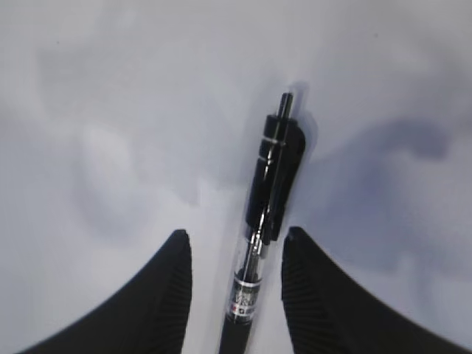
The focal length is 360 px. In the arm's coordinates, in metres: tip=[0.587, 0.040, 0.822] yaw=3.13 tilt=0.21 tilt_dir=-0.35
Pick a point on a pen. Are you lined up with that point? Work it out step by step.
Pen: pixel (269, 207)
Going straight down, the gripper lands at: (242, 211)
Offset right in the picture ≈ 0.010 m
Offset up in the picture ≈ 0.002 m
Picture right, in the arm's axes = (cos(yaw), sin(yaw)) = (cos(3.13), sin(3.13)) = (-1.000, 0.012)
Picture up, in the arm's axes = (-sin(yaw), cos(yaw)) = (-0.012, -1.000)
Move = offset right · picture right + offset up · picture up = 0.010 · (-1.000, 0.012) + 0.002 · (-0.012, -1.000) = (-0.010, -0.002) m
Goal = tip + move = (0.587, 0.040) + (-0.010, -0.002) = (0.577, 0.038) m
Distance to move = √((-0.010)² + (-0.002)²) = 0.010 m
Lined up (within 0.02 m)? 0.010 < 0.02, so yes
